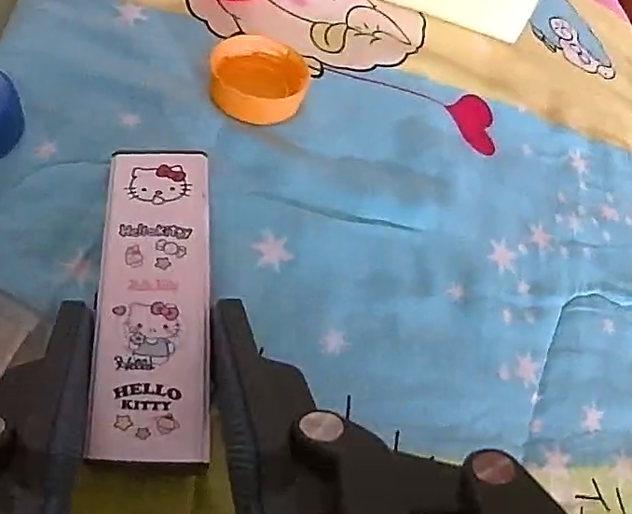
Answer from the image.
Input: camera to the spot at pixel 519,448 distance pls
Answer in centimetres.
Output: 14.0 cm
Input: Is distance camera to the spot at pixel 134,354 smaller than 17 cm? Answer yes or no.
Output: yes
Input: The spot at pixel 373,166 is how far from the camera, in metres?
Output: 0.171 m
